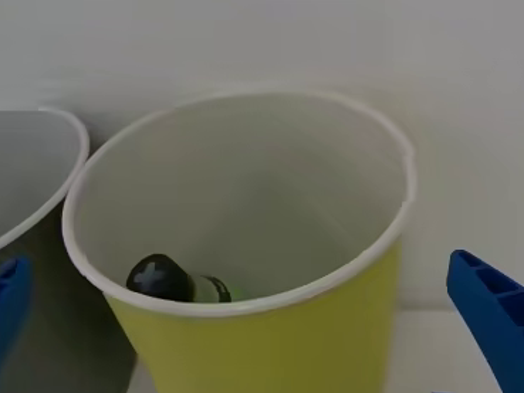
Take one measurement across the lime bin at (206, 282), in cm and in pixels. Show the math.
Physical size ≈ 18.8 cm
Opposite edges: (72, 260), (394, 313)
Apparent size = √((394 − 72)² + (313 − 260)²) = 326 px
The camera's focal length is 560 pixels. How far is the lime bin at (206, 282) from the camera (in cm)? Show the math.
Distance from the camera = focal length × physical size ÷ apparent size = 560 × 18.8 ÷ 326 = 32.3 cm
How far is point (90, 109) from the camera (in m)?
0.449
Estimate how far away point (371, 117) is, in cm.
36.6
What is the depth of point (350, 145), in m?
0.386
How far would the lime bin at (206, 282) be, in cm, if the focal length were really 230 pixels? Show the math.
Distance from the camera = focal length × physical size ÷ apparent size = 230 × 18.8 ÷ 326 = 13.3 cm
